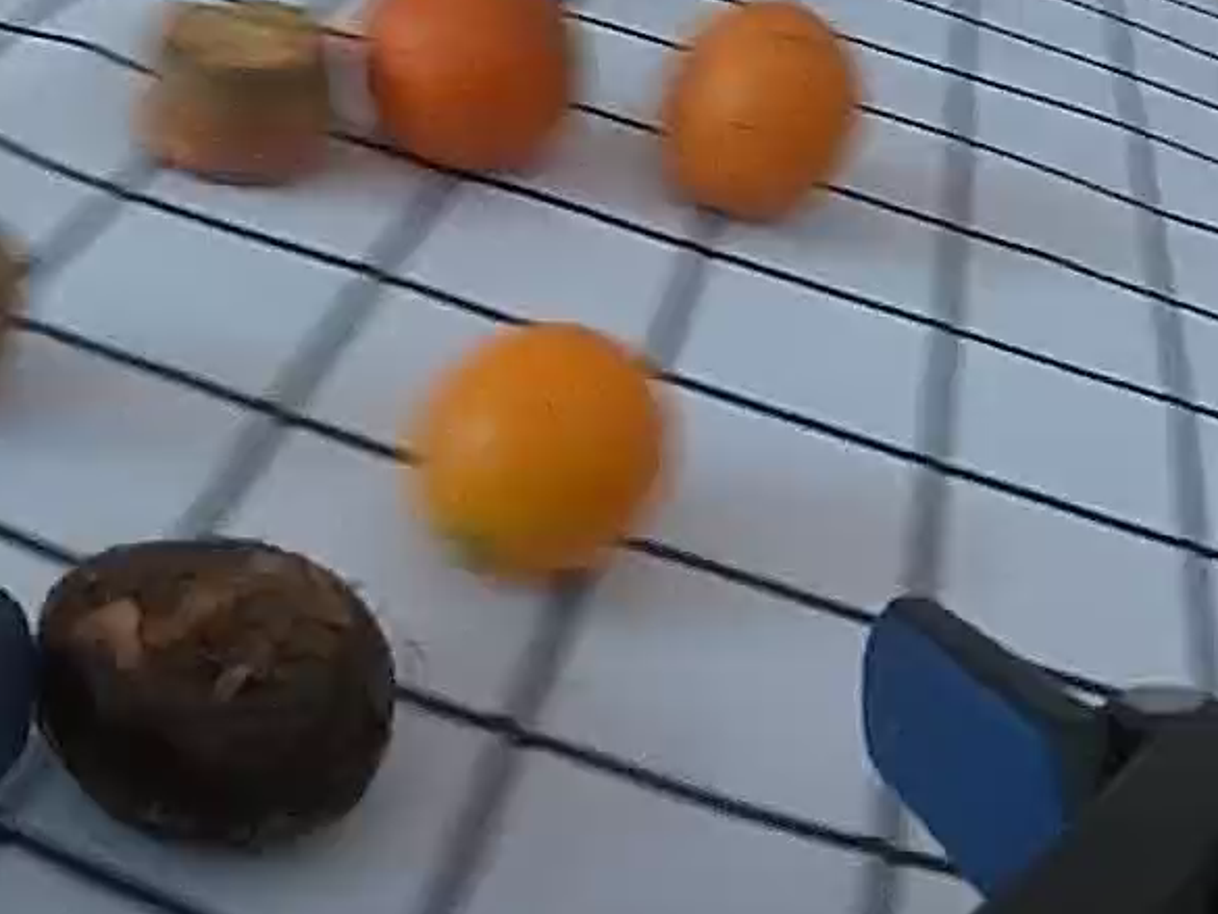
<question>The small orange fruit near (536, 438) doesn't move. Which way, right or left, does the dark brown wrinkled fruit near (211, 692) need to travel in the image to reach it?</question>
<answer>Right.</answer>
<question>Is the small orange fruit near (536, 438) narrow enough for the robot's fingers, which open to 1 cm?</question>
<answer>No.</answer>
